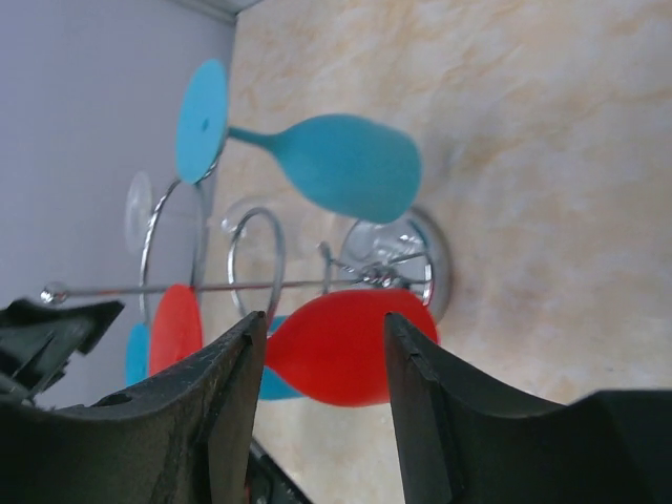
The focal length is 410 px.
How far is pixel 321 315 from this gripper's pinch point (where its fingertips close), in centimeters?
3.3

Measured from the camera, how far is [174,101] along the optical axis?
0.786m

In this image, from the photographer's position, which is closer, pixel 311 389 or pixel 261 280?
pixel 311 389

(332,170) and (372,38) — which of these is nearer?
(332,170)

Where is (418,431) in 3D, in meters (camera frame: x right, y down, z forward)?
(0.018, 0.038, 0.089)

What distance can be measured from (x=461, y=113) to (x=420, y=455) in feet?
1.180

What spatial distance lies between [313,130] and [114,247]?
62.9cm

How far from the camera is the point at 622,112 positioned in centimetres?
28.5

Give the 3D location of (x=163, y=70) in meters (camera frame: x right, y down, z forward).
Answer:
(-0.323, -0.345, 0.762)

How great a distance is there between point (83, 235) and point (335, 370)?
736mm

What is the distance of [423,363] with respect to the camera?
0.091 m

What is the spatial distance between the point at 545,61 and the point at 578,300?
191 millimetres

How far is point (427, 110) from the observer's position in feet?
1.361

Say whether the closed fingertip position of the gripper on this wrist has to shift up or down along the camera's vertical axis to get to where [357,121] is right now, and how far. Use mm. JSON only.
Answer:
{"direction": "up", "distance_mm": 124}

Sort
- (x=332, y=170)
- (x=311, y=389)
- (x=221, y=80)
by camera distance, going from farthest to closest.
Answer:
(x=332, y=170), (x=221, y=80), (x=311, y=389)

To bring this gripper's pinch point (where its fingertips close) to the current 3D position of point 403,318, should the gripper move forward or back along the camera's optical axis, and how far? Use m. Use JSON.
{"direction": "back", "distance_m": 0.029}

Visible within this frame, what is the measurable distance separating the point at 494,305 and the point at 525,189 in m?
0.100

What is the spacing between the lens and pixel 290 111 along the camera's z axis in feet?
1.984

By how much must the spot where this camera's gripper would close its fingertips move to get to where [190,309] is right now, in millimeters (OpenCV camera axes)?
(-72, 8, 63)

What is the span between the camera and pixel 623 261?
28.2 centimetres

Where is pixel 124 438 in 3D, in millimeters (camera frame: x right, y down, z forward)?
(-24, 20, 46)

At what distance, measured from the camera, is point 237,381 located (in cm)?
9.8

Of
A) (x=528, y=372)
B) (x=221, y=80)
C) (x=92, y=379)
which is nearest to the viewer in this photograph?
(x=221, y=80)

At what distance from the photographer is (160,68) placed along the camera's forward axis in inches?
29.83

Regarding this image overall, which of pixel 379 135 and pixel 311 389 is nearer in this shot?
pixel 311 389

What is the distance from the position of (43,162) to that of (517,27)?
728 millimetres

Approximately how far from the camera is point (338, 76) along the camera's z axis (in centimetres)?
52.3
